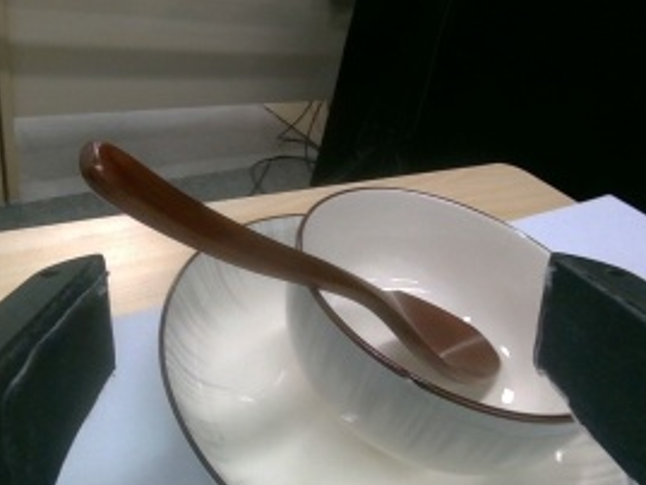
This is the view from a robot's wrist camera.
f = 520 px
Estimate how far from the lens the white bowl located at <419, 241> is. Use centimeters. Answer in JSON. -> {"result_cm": 22.8}
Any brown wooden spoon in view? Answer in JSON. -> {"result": true}
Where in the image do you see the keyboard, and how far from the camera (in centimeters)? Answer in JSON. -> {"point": null, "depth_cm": null}
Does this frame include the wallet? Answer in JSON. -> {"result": false}
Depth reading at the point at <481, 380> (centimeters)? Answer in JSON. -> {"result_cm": 20.9}
